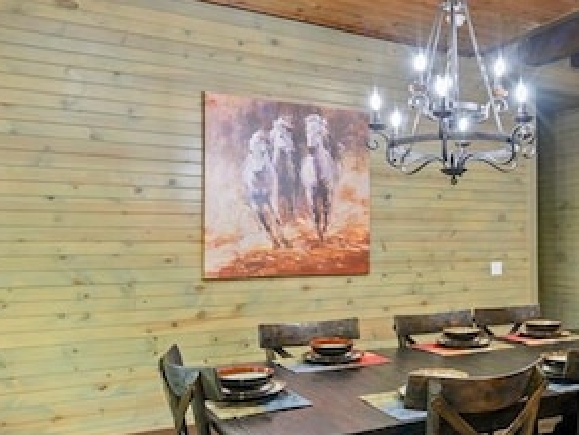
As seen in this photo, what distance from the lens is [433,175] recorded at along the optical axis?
519 centimetres

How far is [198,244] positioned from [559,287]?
432 cm

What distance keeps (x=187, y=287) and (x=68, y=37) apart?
67.4 inches

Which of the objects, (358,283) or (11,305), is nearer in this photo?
(11,305)

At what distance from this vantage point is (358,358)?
2.97 m

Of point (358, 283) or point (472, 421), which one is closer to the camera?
point (472, 421)

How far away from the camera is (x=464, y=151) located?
3206 millimetres

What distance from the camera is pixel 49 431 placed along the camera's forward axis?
410cm

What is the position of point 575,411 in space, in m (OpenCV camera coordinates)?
(1.13, 0.77, 2.36)

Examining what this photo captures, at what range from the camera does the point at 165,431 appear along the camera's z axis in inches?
171

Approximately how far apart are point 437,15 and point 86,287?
2934mm

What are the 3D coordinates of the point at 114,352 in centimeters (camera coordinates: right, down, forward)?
(-108, 87, 427)

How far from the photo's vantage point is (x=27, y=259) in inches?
162

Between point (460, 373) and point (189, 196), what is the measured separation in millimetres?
2497

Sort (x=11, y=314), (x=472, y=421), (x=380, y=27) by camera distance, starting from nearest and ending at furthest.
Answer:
(x=472, y=421) < (x=11, y=314) < (x=380, y=27)

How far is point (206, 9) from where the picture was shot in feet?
15.0

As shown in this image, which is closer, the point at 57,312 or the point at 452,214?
the point at 57,312

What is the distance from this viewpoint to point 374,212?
5.00m

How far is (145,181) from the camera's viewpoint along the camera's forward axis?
439 cm

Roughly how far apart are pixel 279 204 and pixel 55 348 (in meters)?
1.69

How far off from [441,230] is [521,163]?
1.08 meters

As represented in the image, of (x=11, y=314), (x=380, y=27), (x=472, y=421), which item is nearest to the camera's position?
(x=472, y=421)

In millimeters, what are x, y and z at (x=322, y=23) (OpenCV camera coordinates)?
(267, -1435, 4851)
